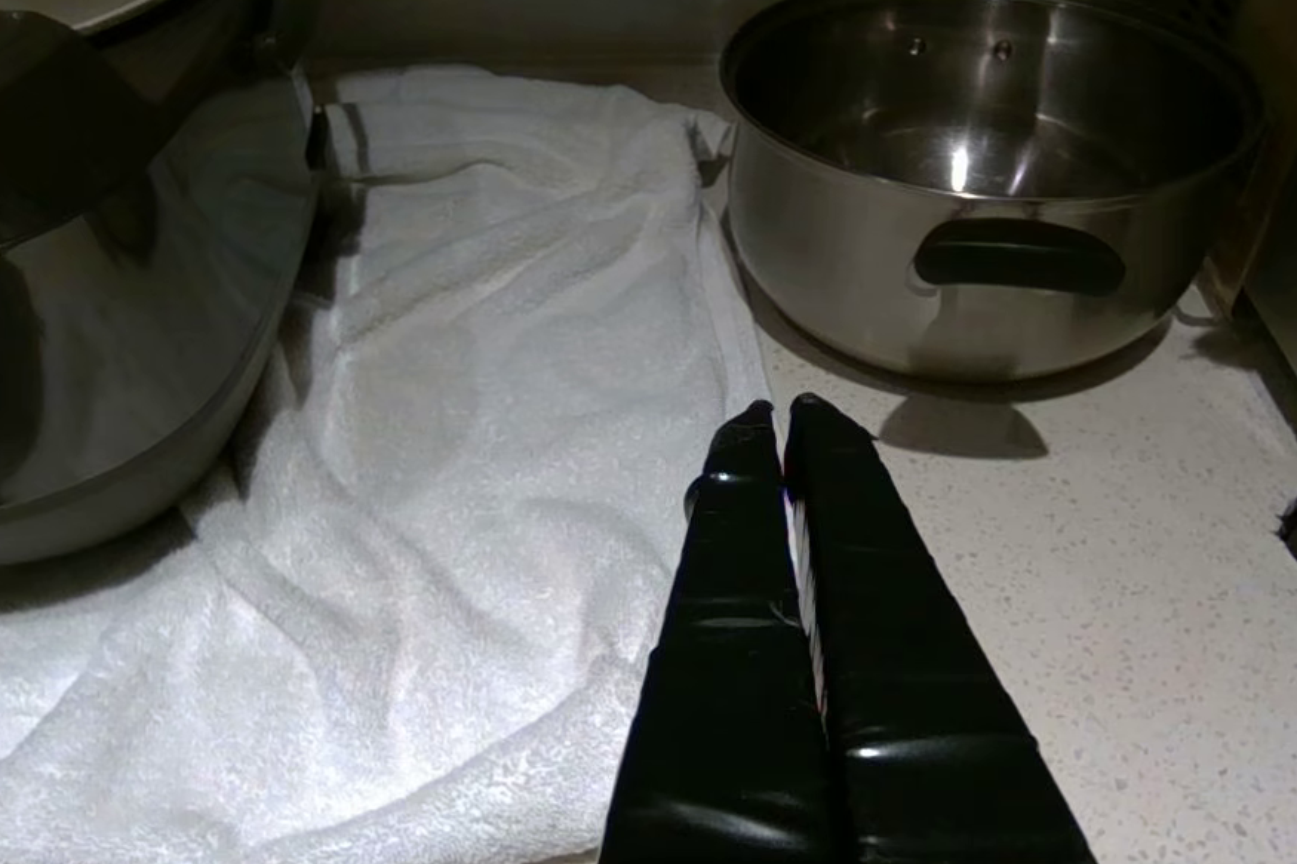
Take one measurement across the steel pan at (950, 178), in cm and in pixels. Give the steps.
True span ≈ 22.4 cm
Opposite edges: (730, 178), (1229, 178)
Span in the image = 1229 - 730 = 499 px
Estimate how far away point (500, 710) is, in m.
0.342
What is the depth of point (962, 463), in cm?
44.4
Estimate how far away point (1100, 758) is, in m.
0.344
